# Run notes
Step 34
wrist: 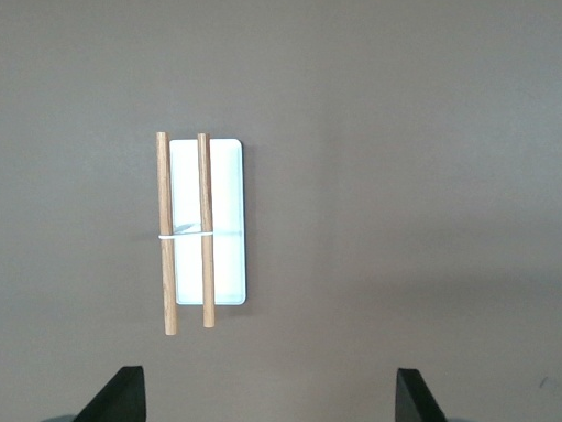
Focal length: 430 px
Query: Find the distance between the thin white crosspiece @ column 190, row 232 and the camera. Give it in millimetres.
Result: 529
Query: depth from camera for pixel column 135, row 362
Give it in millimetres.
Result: 651
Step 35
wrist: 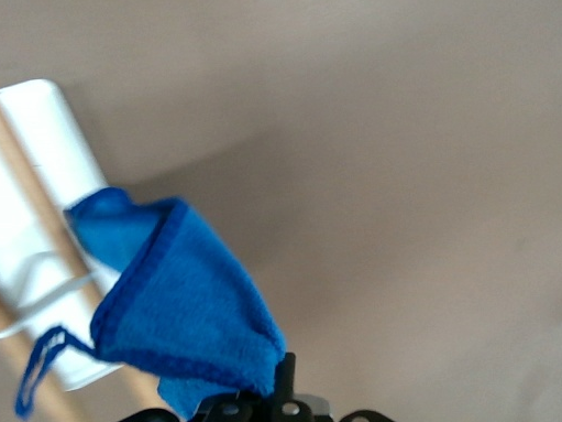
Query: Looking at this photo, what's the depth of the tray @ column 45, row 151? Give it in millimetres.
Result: 329
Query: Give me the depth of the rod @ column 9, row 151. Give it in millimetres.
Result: 238
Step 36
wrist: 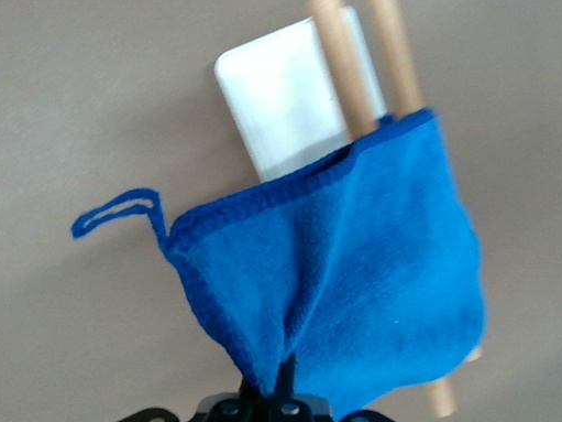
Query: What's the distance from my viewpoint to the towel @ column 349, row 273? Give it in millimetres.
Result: 206
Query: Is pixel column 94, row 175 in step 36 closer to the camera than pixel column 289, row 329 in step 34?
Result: yep
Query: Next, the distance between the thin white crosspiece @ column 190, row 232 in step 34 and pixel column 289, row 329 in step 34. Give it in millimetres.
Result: 220
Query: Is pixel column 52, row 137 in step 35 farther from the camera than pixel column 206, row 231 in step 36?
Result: yep
